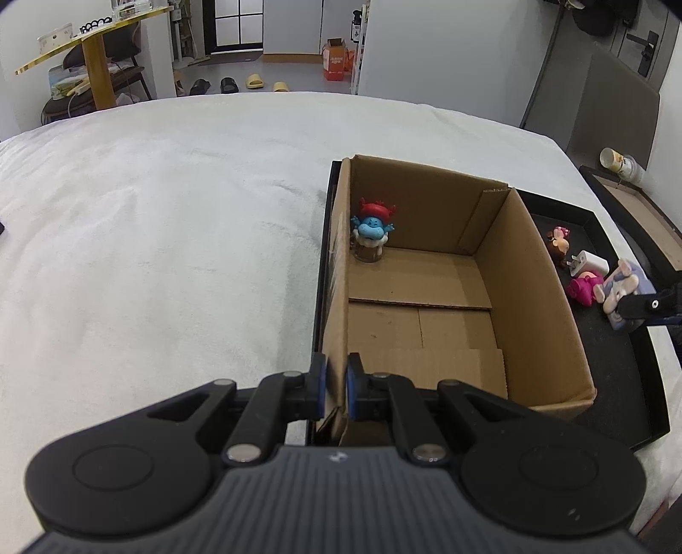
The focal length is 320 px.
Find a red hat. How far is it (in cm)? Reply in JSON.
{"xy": [377, 210], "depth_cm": 26.8}
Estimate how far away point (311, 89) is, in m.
1.842
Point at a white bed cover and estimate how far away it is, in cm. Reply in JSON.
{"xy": [160, 243], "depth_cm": 31.8}
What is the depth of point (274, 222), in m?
0.346
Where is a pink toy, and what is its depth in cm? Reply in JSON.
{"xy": [581, 287], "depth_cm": 29.2}
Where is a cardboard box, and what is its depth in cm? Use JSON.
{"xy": [335, 49], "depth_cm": 179.7}
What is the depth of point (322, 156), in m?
0.446
